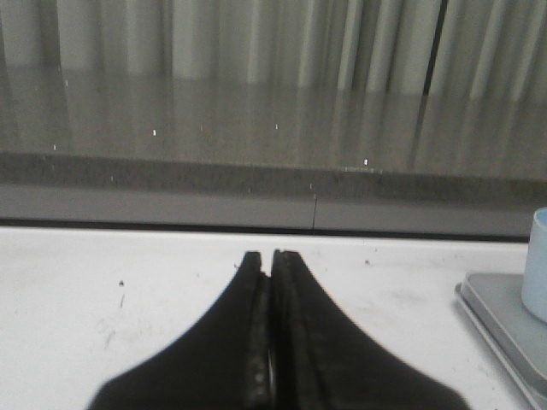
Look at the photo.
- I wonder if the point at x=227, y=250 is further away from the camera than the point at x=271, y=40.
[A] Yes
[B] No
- [B] No
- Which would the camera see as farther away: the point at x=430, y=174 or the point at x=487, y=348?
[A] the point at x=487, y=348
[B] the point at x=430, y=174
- [B] the point at x=430, y=174
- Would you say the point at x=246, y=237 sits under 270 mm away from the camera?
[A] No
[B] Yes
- [A] No
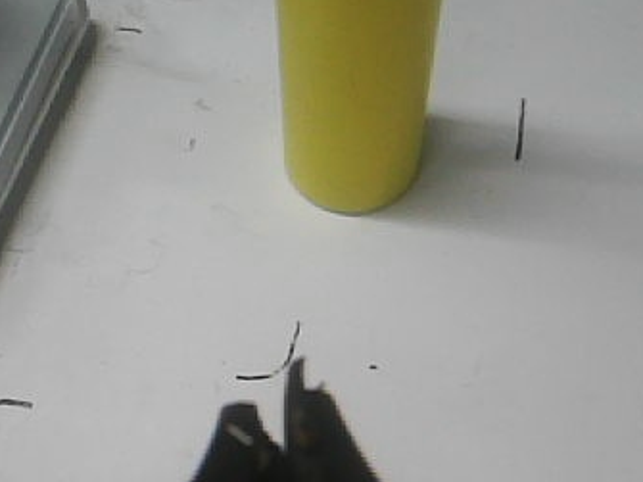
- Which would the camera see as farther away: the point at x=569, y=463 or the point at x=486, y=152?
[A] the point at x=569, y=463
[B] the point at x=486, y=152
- [B] the point at x=486, y=152
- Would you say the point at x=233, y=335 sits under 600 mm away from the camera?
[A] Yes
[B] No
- [A] Yes
